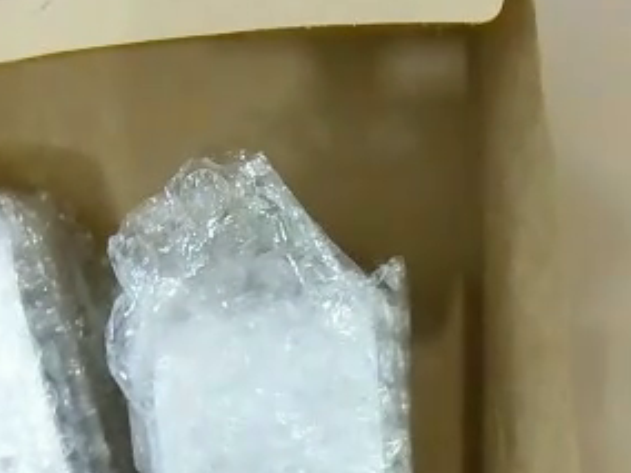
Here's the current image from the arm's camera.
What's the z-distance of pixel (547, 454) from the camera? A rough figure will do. I'd say 16cm.
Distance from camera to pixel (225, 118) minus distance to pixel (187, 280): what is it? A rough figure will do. Around 7cm, I think.
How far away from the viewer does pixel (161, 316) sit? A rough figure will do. It's roughly 16cm from the lens.
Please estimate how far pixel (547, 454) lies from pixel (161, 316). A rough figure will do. Looks like 8cm.
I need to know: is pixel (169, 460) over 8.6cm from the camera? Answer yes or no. yes
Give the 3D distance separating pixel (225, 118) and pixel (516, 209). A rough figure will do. The distance is about 10cm.
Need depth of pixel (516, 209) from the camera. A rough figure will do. Roughly 16cm from the viewpoint.
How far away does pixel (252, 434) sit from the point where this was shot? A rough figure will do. Estimated at 16cm.
